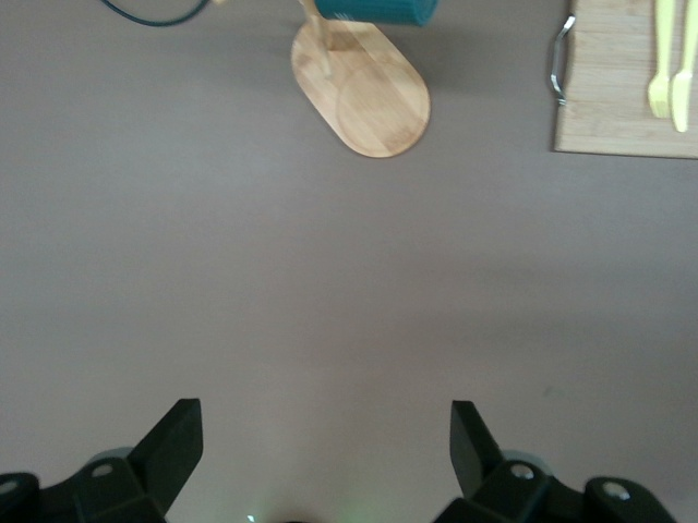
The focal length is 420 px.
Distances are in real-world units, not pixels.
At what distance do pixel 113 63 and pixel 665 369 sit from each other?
36.73 inches

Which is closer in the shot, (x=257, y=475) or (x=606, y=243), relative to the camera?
(x=606, y=243)

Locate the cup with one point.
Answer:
(377,12)

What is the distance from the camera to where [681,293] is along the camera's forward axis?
24.53 inches

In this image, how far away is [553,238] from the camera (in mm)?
616

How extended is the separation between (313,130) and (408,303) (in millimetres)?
288

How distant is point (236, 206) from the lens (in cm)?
61.9

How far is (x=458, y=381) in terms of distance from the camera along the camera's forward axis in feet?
2.134

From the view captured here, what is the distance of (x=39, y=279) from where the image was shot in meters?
0.642

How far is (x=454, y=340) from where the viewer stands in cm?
64.1

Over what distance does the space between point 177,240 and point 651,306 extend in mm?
716

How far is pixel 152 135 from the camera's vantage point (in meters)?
0.608

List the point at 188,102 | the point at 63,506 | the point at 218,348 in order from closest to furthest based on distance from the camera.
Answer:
the point at 63,506, the point at 188,102, the point at 218,348

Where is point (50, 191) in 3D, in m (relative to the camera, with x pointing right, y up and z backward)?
(-0.448, 0.111, -0.622)

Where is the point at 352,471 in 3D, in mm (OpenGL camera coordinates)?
(0, -330, -676)

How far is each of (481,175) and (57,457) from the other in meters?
0.804

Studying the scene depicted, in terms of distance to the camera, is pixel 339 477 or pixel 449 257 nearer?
pixel 449 257

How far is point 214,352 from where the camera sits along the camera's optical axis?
652 mm
